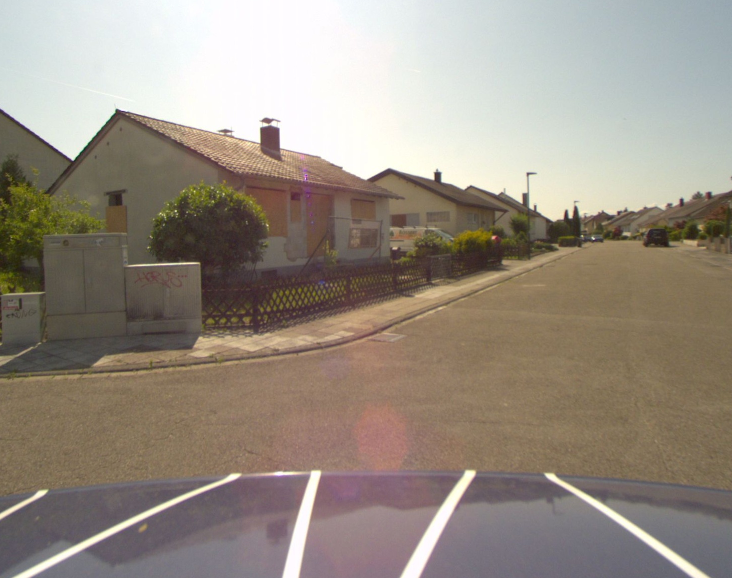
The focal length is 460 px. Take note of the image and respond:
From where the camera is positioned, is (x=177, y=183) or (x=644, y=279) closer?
(x=177, y=183)

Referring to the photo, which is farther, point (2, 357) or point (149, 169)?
point (149, 169)

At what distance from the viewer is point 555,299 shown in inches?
477

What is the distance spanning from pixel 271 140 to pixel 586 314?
15.0 m

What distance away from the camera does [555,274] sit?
19587 mm

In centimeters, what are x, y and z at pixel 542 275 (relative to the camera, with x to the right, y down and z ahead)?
(688, -63, 1905)

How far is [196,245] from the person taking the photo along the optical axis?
969 centimetres

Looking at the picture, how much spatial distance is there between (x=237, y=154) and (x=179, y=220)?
7.65 meters

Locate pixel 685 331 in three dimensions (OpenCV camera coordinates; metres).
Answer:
(5.29, 0.66, 8.43)

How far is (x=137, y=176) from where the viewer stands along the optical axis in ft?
47.5

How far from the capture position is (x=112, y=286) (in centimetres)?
655

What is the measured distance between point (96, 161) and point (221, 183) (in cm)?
650

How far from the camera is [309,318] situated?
890 cm

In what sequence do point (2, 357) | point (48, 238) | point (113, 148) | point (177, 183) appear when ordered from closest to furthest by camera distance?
point (2, 357) → point (48, 238) → point (177, 183) → point (113, 148)

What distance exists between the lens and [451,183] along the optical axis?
45.5 meters

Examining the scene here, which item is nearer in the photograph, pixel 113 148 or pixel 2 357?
pixel 2 357

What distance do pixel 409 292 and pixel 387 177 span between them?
2357cm

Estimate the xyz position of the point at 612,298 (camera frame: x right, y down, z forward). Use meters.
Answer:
(5.98, 0.18, 12.12)

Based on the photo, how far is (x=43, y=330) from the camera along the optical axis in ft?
20.7

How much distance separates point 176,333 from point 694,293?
13.2 metres

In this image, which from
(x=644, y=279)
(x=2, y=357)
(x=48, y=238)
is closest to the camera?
(x=2, y=357)

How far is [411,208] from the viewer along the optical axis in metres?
34.4

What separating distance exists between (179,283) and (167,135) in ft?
30.9
